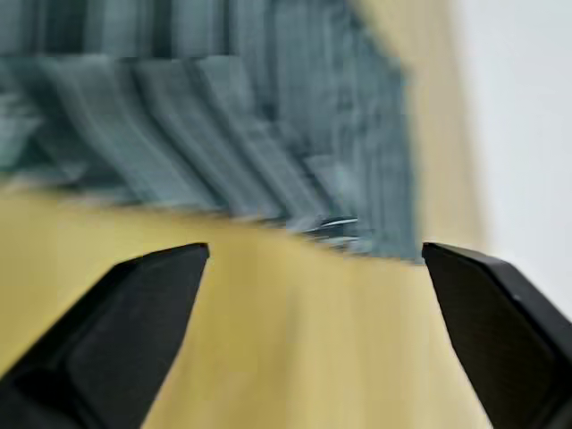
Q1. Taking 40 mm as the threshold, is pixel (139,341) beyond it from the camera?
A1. Yep.

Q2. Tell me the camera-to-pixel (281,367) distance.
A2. 192 mm.

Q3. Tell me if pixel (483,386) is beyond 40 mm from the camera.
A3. Yep.

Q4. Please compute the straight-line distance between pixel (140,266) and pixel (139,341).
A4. 17 mm.

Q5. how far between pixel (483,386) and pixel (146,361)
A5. 81 mm.

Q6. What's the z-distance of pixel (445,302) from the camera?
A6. 84 mm.

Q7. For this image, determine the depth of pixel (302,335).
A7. 211 mm.

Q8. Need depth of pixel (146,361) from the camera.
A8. 64 mm.

